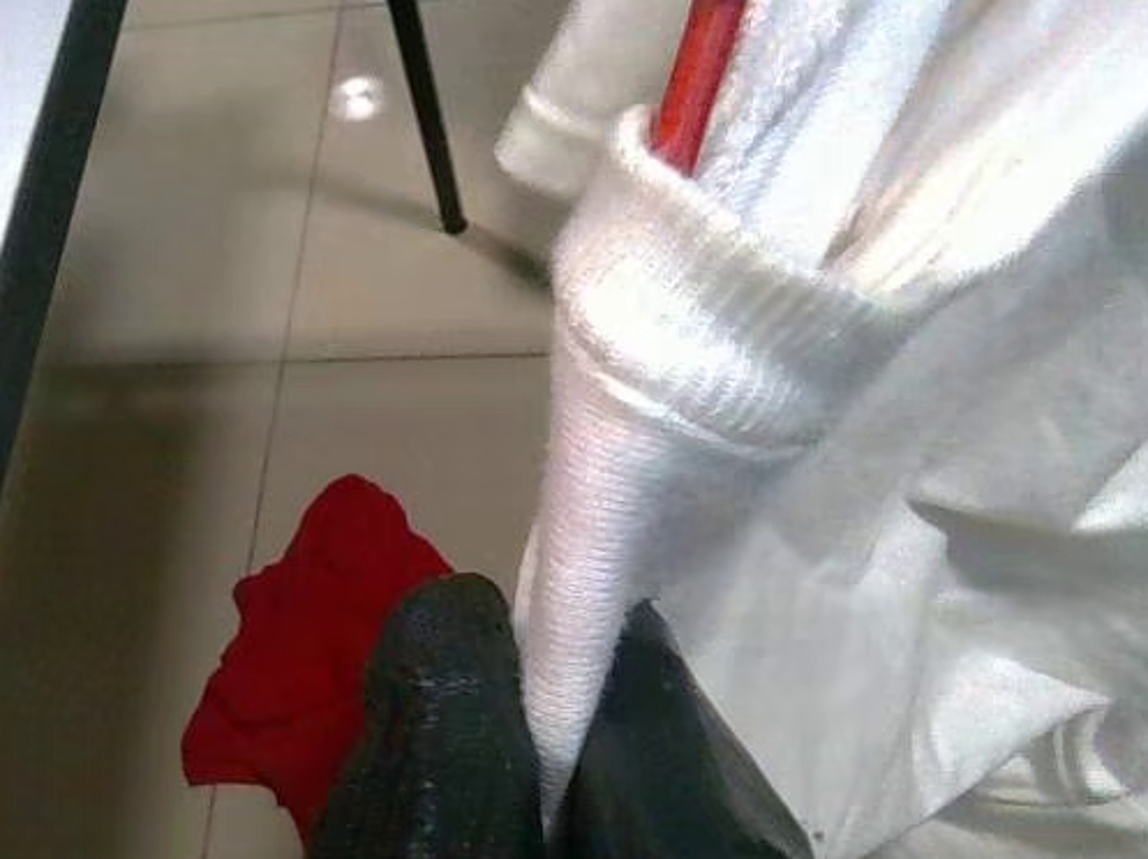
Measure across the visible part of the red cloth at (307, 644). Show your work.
Physical size ≈ 31.5 cm
Endpoints: (236, 781), (387, 494)
Apparent size = √((387 − 236)² + (781 − 494)²) = 324 px
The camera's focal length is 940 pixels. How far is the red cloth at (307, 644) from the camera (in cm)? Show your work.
Depth = focal length × physical size ÷ apparent size = 940 × 31.5 ÷ 324 = 91.4 cm
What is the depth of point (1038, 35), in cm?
6.2
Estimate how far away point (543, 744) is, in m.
0.067
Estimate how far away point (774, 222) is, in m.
0.062
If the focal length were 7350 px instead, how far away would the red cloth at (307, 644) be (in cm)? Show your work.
Depth = focal length × physical size ÷ apparent size = 7350 × 31.5 ÷ 324 = 714.6 cm
